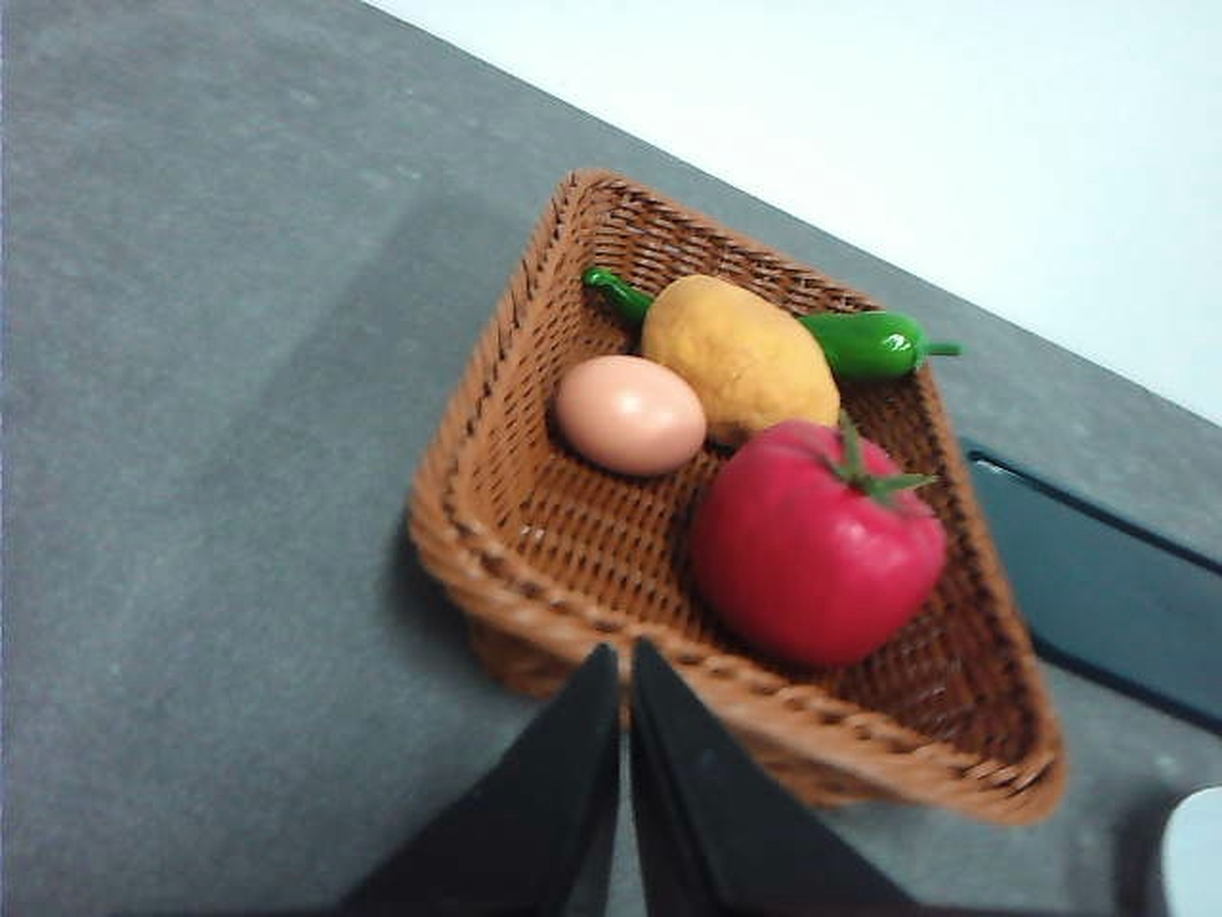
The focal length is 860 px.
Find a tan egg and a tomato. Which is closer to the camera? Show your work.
Tan egg: at (631, 413), depth ≈ 31.2 cm
Tomato: at (820, 547), depth ≈ 25.7 cm
Comparison: 25.7 < 31.2
Closer to the camera: tomato
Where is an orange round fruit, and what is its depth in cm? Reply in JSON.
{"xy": [739, 356], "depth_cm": 34.5}
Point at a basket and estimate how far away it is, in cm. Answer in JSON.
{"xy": [501, 554], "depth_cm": 20.6}
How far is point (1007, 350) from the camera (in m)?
0.709
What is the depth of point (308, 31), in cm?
55.8
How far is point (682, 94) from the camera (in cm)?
67.0
